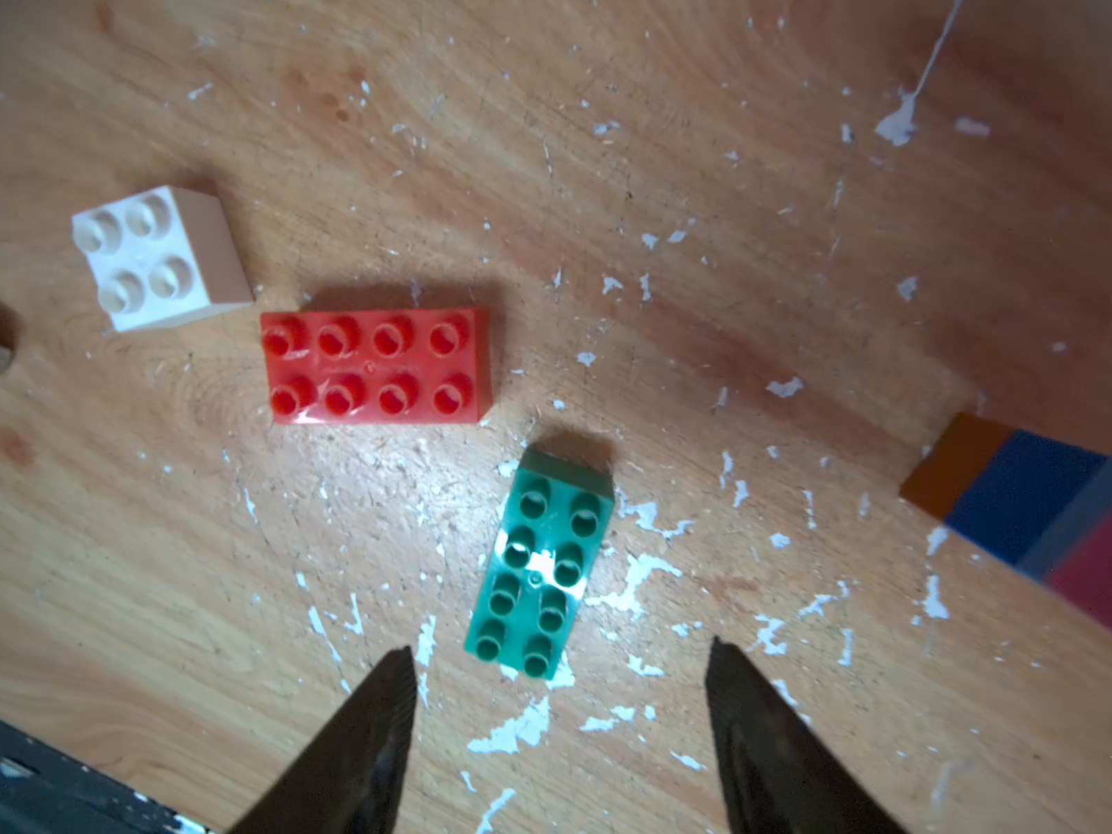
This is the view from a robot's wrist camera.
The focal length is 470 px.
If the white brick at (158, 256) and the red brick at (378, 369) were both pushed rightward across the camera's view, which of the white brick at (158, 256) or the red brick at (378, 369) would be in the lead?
The red brick
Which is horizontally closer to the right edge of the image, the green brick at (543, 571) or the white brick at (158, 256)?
The green brick
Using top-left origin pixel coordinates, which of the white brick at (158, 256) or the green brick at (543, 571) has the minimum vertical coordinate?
The white brick
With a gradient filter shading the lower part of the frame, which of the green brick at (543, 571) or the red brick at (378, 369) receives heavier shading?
The green brick
